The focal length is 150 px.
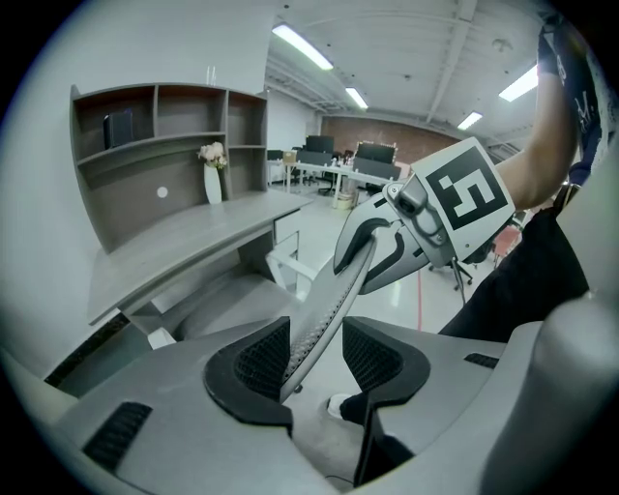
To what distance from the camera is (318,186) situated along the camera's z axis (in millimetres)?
4461

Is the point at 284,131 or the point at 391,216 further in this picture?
the point at 284,131

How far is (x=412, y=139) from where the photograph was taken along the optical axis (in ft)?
11.95

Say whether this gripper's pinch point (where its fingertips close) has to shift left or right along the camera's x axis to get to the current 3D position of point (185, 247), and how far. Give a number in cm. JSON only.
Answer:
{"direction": "left", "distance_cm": 37.7}

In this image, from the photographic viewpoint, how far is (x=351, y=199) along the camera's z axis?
113.75 inches

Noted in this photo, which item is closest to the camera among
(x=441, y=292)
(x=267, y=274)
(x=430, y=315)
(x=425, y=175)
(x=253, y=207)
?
(x=425, y=175)

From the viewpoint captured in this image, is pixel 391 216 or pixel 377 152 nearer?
pixel 391 216

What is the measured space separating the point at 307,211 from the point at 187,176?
218.6 cm

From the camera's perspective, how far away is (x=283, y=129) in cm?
368.8

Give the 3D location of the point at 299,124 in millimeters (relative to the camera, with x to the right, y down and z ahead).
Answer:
(-447, -4147, 4083)

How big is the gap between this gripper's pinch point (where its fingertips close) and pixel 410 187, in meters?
0.13

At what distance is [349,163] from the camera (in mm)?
2467

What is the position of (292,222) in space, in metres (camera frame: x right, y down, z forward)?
(-0.104, -0.124, 0.752)

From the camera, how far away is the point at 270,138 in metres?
3.46

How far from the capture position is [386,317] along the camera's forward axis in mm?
980

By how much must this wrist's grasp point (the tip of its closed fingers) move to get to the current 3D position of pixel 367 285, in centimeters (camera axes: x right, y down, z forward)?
(5.7, -0.6, 5.6)

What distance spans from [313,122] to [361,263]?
6468 millimetres

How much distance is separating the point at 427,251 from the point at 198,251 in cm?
47.8

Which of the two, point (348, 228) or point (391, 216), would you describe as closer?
point (391, 216)

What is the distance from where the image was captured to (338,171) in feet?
8.06

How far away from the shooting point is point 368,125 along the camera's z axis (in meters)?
4.08

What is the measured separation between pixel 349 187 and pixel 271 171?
8.131 ft

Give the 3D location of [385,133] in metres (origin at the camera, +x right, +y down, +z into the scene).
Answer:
(2.498, -3.877, 3.974)

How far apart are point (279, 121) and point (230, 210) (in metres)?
4.55

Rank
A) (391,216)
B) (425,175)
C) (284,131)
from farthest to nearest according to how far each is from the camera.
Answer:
(284,131) > (391,216) > (425,175)

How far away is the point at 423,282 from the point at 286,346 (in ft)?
5.61

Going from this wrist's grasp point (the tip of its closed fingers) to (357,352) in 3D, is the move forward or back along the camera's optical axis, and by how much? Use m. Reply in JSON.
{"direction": "back", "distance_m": 0.020}
